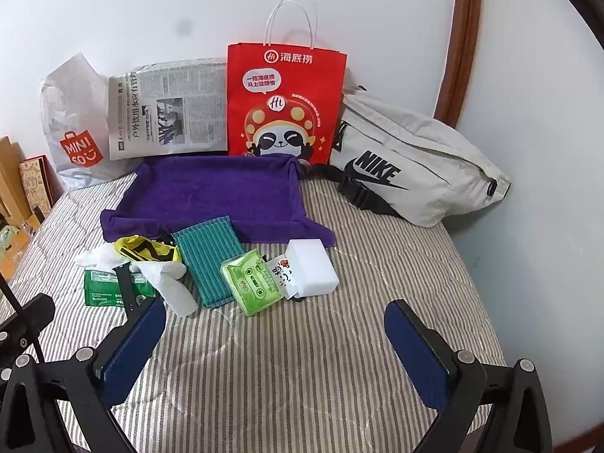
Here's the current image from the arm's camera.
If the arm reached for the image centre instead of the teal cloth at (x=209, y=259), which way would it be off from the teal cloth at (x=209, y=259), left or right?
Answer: right
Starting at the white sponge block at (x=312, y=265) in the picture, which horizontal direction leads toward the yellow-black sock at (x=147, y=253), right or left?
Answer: left
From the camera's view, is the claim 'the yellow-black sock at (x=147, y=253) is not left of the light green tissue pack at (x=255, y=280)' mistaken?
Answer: yes
